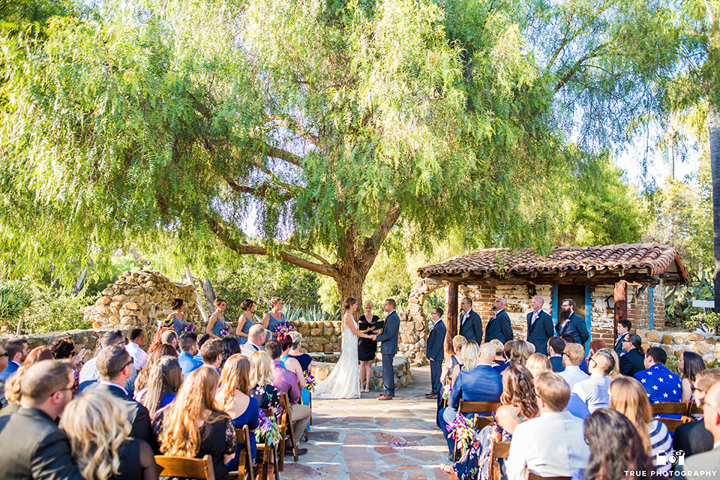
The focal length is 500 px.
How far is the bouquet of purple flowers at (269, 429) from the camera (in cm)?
411.3
